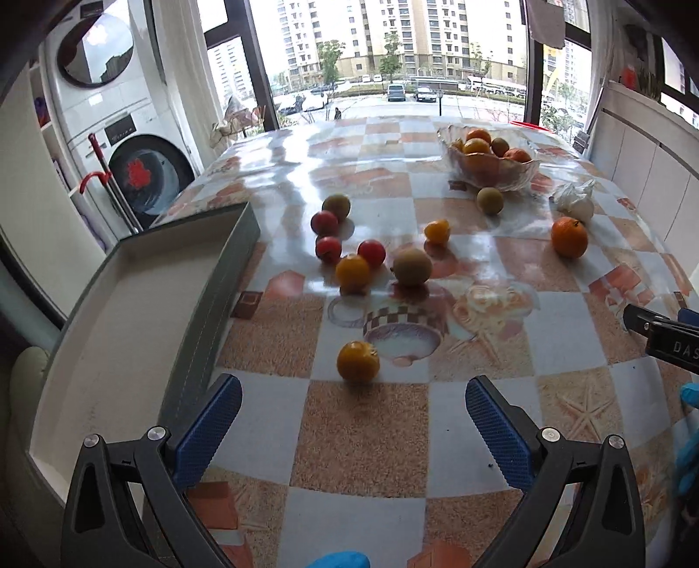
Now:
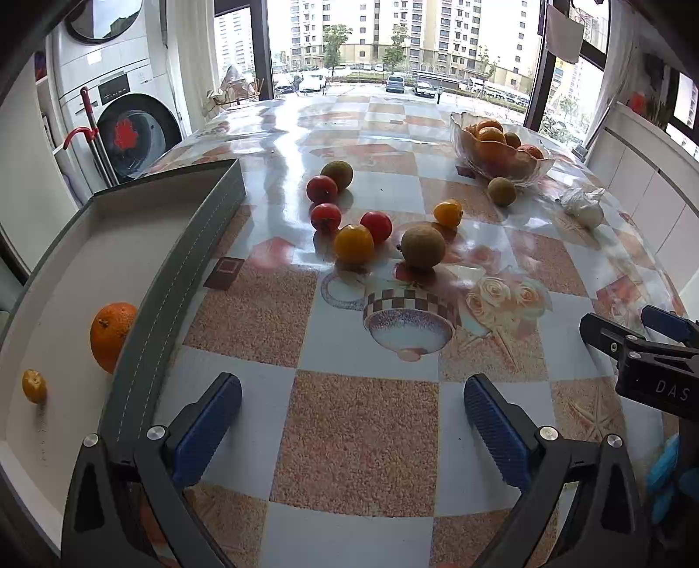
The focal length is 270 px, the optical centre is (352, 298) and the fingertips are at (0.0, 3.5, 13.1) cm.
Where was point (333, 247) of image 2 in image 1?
[336, 276]
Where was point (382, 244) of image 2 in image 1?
[379, 267]
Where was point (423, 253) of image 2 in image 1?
[413, 273]
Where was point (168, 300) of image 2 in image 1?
[205, 331]
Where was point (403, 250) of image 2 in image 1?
[395, 272]
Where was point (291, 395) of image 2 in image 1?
[306, 400]
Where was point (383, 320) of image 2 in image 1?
[380, 334]
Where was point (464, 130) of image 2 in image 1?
[450, 146]
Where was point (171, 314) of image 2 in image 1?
[208, 343]
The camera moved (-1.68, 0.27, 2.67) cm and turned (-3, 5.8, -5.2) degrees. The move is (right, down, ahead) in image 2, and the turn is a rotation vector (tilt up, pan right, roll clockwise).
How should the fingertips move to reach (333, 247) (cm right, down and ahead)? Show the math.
Match in image 1: (336, 276)
Lens distortion: small
Corrected for the turn = (336, 276) rotated by (3, -5.8, 5.2) degrees = (311, 259)
Parallax in x = 311 - 333 = -22 px
Pixels from centre = 311 - 352 = -41 px
Depth = (focal length × move right - pixels from centre × move ahead) / parallax = (270 × (-1.68) - (-41) × 2.67) / (-22) = (-453.6 - (-109.47)) / (-22) = -344.13 / (-22) = 15.6 cm
Right of the camera = (x - centre x) × depth / focal length = (333 - 352) × 15.6 / 270 = -1.1 cm
Down from the camera = (y - centre y) × depth / focal length = (247 - 298) × 15.6 / 270 = -2.9 cm
Offset = (right, down, depth) - fingertips = (-1.1, -2.9, 15.6) - (0.0, 3.5, 13.1) = (-1.1, -6.4, 2.5) cm
Between the fingers? no
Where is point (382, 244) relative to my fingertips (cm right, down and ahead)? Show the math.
Match in image 1: (379, 267)
Lens distortion: small
Corrected for the turn = (379, 267) rotated by (3, -5.8, 5.2) degrees = (355, 254)
Parallax in x = 355 - 382 = -27 px
Pixels from centre = 355 - 352 = 3 px
Depth = (focal length × move right - pixels from centre × move ahead) / parallax = (270 × (-1.68) - 3 × 2.67) / (-27) = (-453.6 - 8.01) / (-27) = -461.61 / (-27) = 17.1 cm
Right of the camera = (x - centre x) × depth / focal length = (382 - 352) × 17.1 / 270 = 1.9 cm
Down from the camera = (y - centre y) × depth / focal length = (244 - 298) × 17.1 / 270 = -3.4 cm
Offset = (right, down, depth) - fingertips = (1.9, -3.4, 17.1) - (0.0, 3.5, 13.1) = (1.9, -6.9, 4.0) cm
Between the fingers? no
